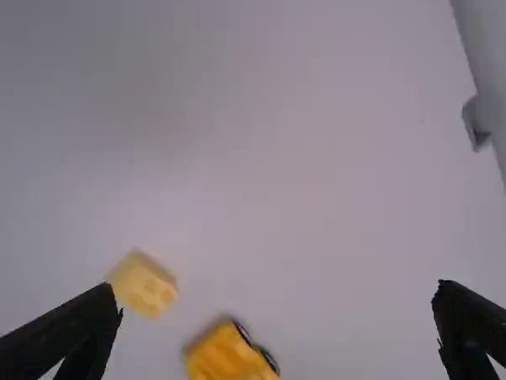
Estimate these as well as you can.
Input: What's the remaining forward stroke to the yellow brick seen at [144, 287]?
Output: 0.122 meters
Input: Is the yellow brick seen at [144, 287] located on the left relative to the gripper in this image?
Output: yes
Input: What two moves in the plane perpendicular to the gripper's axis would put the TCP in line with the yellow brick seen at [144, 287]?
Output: left by 0.103 meters and down by 0.113 meters
